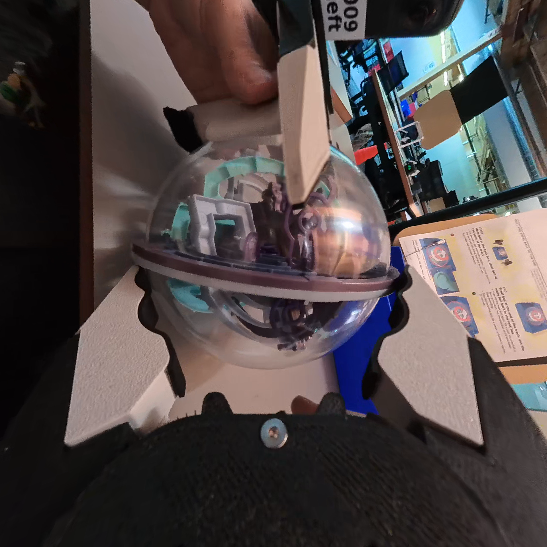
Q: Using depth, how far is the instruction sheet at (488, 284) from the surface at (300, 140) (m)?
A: Roughly 0.584 meters
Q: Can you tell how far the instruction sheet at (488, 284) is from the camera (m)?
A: Roughly 0.470 meters
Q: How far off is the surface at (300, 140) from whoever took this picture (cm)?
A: Roughly 8.3 centimeters
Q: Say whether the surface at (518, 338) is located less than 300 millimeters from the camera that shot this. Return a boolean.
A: False
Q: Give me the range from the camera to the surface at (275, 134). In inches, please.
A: Roughly 4.1 inches
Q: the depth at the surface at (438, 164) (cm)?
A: Roughly 247.0 centimeters
